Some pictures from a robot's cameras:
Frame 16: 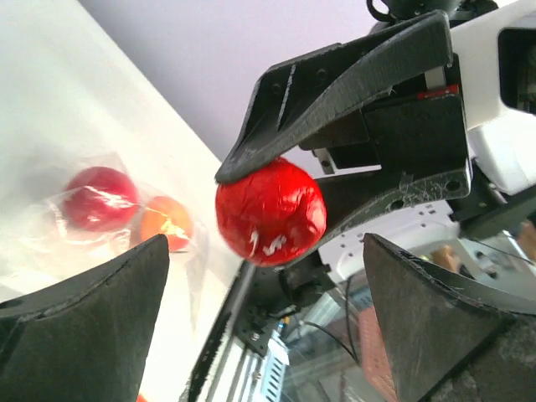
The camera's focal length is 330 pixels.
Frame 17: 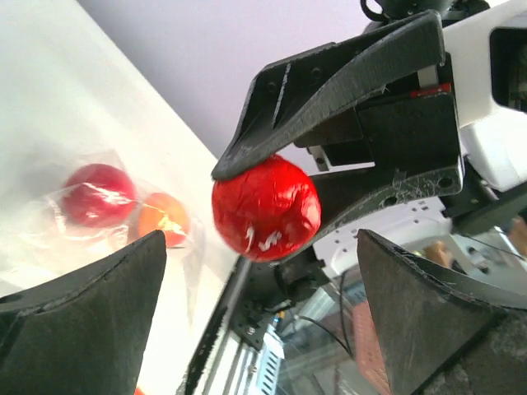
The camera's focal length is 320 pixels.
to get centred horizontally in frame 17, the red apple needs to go right.
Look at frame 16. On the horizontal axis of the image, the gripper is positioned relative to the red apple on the right.
